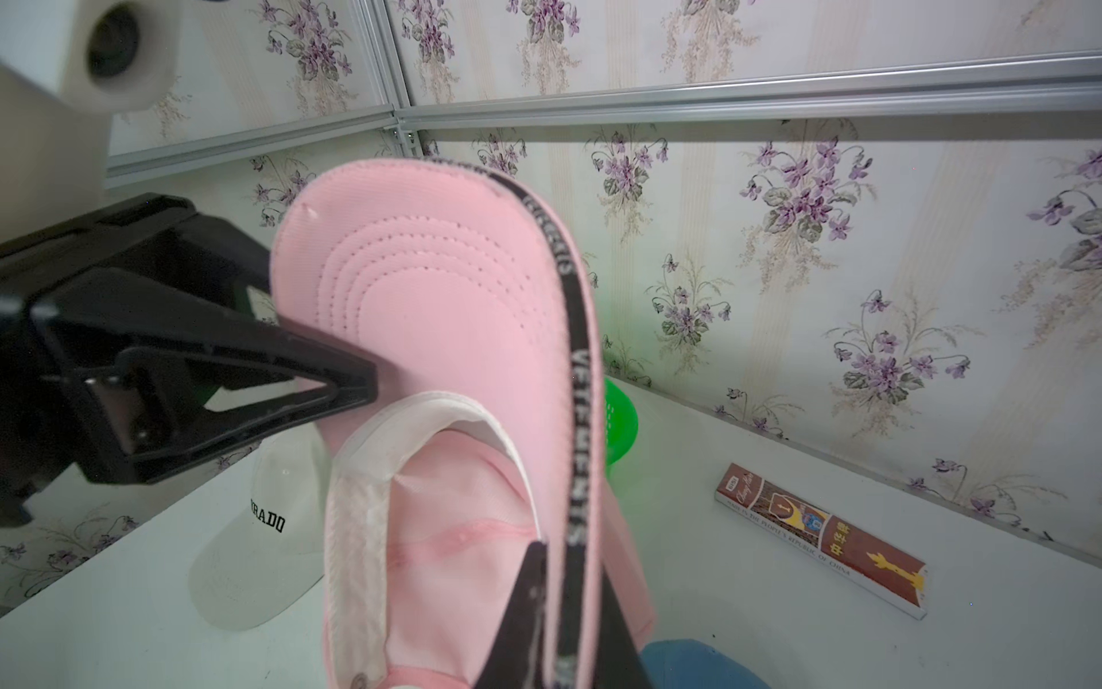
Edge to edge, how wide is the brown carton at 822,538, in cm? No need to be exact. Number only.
5
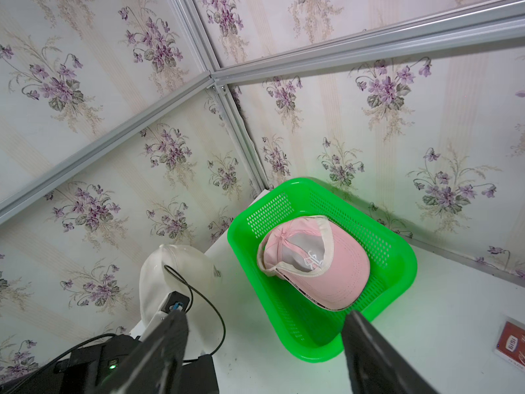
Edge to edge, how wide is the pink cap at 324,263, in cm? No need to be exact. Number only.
17
